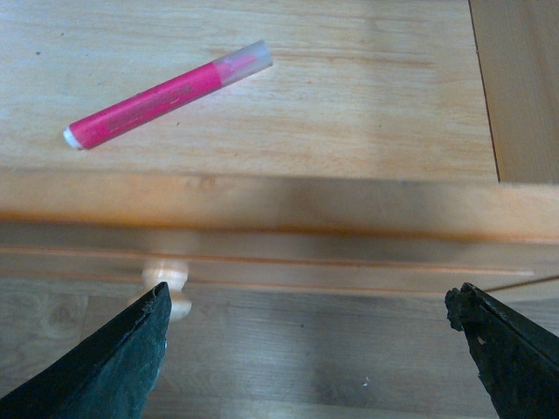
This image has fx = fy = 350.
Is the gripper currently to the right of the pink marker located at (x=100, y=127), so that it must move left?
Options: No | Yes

Yes

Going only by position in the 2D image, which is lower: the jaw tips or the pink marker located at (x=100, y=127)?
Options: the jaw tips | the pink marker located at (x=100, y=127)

the jaw tips

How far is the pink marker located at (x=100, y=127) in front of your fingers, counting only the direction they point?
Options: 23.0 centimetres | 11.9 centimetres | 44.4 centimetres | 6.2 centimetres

11.9 centimetres

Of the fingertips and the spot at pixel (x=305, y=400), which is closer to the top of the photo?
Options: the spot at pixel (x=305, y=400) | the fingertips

the fingertips

